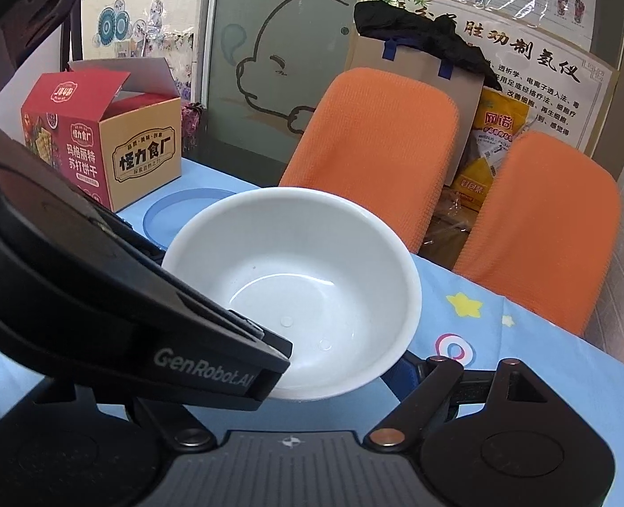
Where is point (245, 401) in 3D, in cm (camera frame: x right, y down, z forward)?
(-1.7, 3.8, 7.8)

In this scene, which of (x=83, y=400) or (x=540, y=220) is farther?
(x=540, y=220)

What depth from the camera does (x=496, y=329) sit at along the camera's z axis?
0.887ft

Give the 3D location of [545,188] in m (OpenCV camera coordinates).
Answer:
(0.515, -0.144, 0.587)

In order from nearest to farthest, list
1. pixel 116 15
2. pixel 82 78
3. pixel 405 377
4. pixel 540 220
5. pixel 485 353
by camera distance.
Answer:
1. pixel 405 377
2. pixel 485 353
3. pixel 82 78
4. pixel 540 220
5. pixel 116 15

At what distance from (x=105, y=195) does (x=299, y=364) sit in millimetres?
288

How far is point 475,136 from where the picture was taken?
35.66 inches

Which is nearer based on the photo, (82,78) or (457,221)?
(82,78)

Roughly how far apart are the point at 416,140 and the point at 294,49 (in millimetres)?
876

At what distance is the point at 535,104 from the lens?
0.836 metres

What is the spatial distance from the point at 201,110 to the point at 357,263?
1665 mm

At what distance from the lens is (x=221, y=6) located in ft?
4.032

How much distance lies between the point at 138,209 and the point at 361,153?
0.536m

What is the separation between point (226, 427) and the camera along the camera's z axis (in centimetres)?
17.1

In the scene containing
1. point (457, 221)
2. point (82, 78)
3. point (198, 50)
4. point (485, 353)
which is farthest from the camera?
point (198, 50)

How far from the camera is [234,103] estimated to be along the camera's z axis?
4.837 feet

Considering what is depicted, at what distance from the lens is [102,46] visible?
1.700 meters

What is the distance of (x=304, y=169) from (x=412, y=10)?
744 millimetres

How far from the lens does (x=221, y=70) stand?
141.9cm

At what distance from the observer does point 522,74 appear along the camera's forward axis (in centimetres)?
80.9

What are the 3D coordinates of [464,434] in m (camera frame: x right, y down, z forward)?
(0.030, 0.035, 0.052)

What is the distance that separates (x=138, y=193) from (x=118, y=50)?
2169mm
